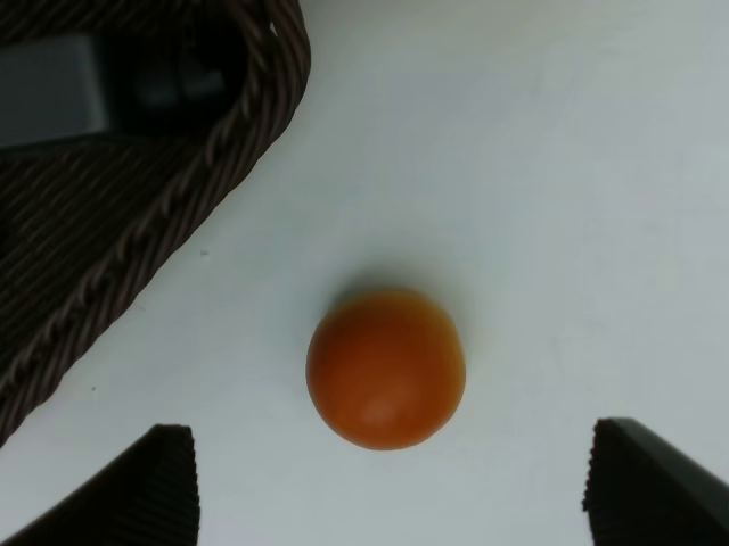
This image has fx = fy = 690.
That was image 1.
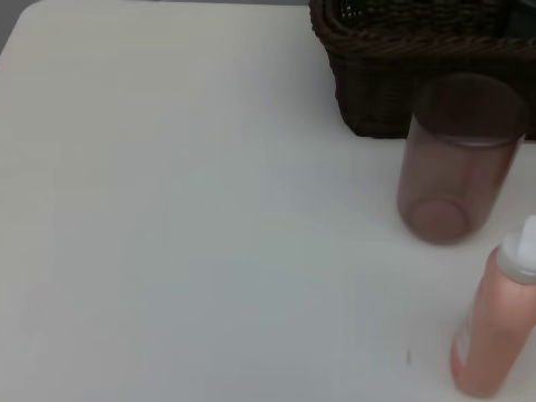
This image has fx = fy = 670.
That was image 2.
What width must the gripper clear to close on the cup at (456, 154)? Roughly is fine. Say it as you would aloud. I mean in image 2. Sixty-two millimetres
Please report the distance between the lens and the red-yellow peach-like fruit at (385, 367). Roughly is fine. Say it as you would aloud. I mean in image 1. Two hundred sixty-eight millimetres
